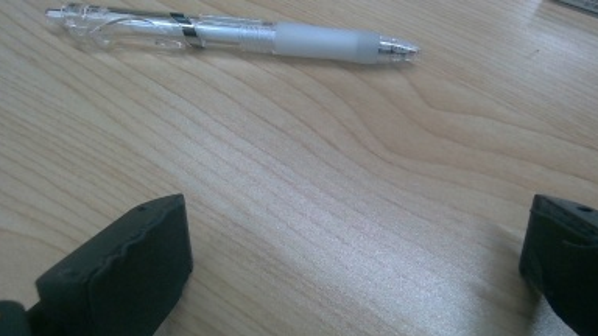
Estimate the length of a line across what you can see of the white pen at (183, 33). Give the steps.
Physical size ≈ 14.4 cm
Edge pixels: (52, 22), (414, 54)
Size in pixels = √((414 - 52)² + (54 - 22)²) = 363 px
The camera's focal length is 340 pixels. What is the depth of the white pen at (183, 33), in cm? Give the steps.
Distance = focal length × physical size / size in pixels = 340 × 14.4 / 363 = 13.5 cm
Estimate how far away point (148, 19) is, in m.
0.131
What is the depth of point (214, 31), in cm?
12.8
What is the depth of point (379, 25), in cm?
14.2
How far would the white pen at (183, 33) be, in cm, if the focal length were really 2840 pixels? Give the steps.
Distance = focal length × physical size / size in pixels = 2840 × 14.4 / 363 = 112.7 cm
